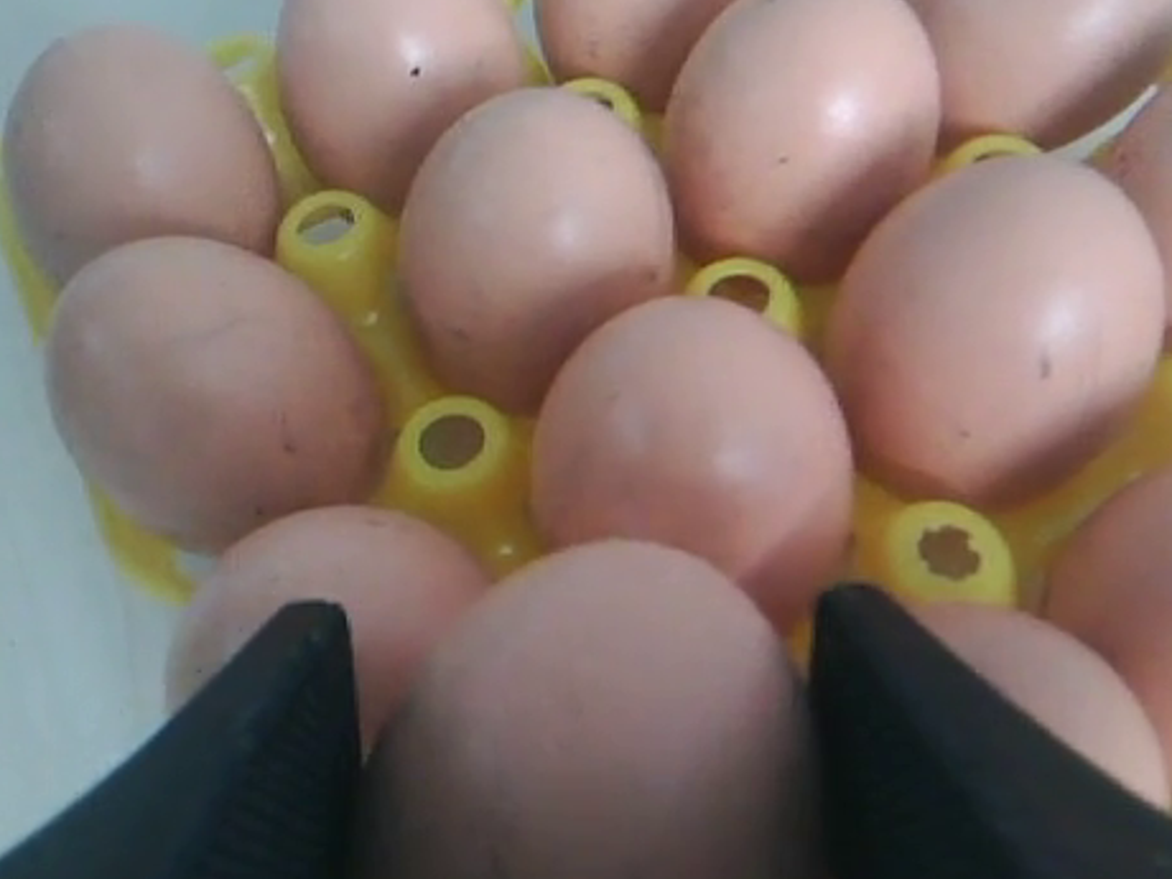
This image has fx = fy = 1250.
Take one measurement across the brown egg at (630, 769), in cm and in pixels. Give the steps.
Real size: about 3.8 cm
Endpoints: (368, 769), (816, 769)
Size in pixels = 816 - 368 = 448 px
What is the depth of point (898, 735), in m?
0.093
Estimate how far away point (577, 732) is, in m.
0.098
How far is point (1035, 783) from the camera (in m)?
0.082
